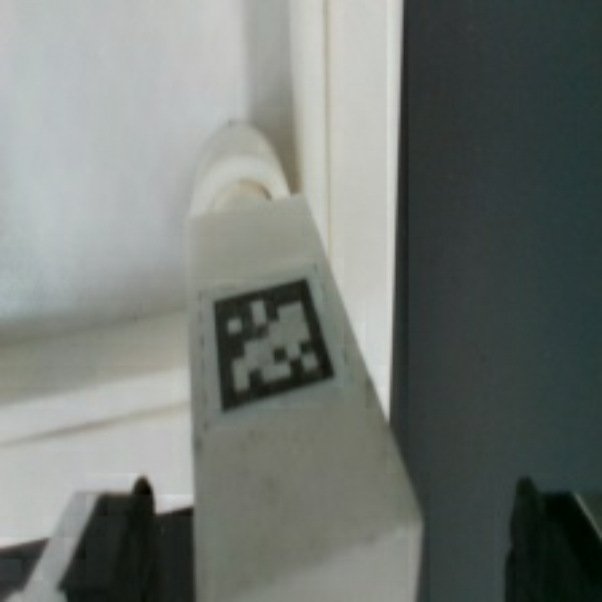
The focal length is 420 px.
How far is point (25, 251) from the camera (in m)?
0.141
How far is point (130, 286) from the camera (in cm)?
14.8
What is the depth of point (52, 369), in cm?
13.5
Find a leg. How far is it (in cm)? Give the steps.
Pixel: (291, 377)
Endpoints: (194, 403), (374, 398)
Apparent size = √((374 - 194)² + (403 - 398)²) = 180 px
Real size ≈ 3.0 cm
Depth = focal length · real size / apparent size = 420 · 3.0 / 180 = 7.0 cm
